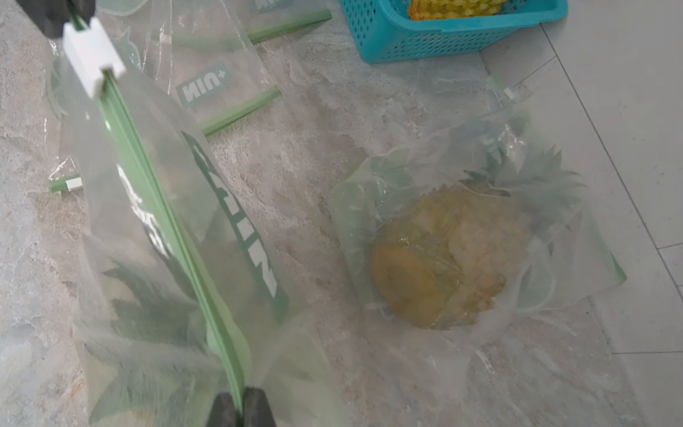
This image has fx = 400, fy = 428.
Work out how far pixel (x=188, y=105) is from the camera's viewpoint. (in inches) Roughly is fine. Approximately 16 inches
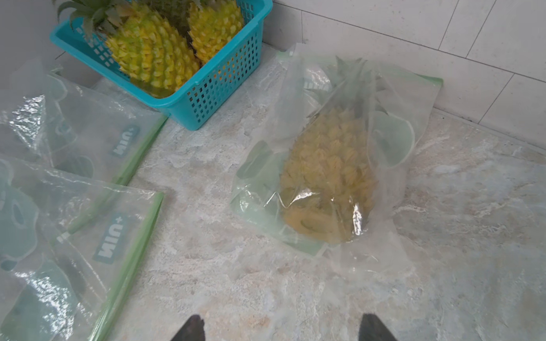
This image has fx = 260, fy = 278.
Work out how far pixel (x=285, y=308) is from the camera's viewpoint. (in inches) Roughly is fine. Approximately 13 inches
